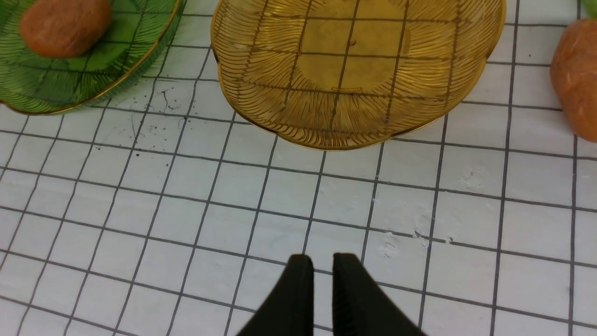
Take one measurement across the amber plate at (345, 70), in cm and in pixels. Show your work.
True span: about 22.1 cm
Edge pixels: (219, 74), (480, 74)
Apparent span = 480 - 219 = 261 px
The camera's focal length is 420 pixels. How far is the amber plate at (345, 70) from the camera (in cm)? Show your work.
Depth = focal length * true span / apparent span = 420 * 22.1 / 261 = 35.6 cm
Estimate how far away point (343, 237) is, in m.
0.342
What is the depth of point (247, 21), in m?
0.420
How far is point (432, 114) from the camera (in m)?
0.336
